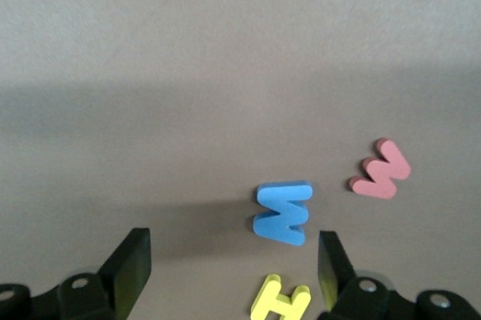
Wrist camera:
Relative to the gripper's fingertips, the more distant of the blue letter located at (283, 212) and the red letter located at (381, 168) is the red letter.
In image terms, the vertical direction the blue letter located at (283, 212) must move to reach the yellow letter located at (281, 303) is down.
The correct sideways move for the gripper to line up with the yellow letter located at (281, 303) is to the right.
